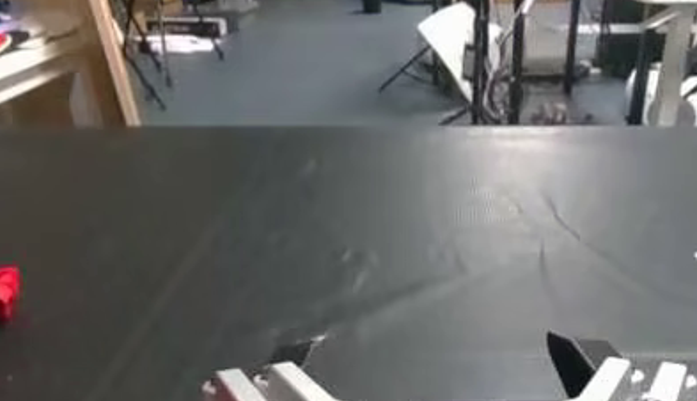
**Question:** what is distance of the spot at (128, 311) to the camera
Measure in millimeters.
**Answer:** 374 mm

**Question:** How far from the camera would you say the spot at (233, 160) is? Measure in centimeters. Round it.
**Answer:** 57 cm

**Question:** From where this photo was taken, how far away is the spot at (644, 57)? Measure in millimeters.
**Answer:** 2014 mm

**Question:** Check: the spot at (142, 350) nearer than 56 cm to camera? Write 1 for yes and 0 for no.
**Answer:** 1

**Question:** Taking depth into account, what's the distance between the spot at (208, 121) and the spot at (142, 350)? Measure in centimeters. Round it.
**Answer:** 291 cm

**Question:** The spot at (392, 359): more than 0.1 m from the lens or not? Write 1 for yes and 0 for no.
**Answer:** 1

